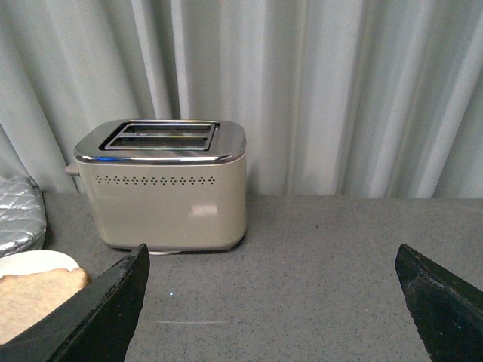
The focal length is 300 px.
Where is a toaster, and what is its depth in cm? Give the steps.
Pixel: (162, 184)
Edge pixels: (84, 186), (245, 186)
Size in pixels = 245 − 84 = 161 px
True size ≈ 23.8 cm
Depth = focal length × true size / size in pixels = 300 × 23.8 / 161 = 44.3 cm
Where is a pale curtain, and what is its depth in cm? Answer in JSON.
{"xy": [339, 90], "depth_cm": 54.3}
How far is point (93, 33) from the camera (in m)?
0.499
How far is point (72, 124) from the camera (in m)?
0.621
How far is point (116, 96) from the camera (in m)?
0.556
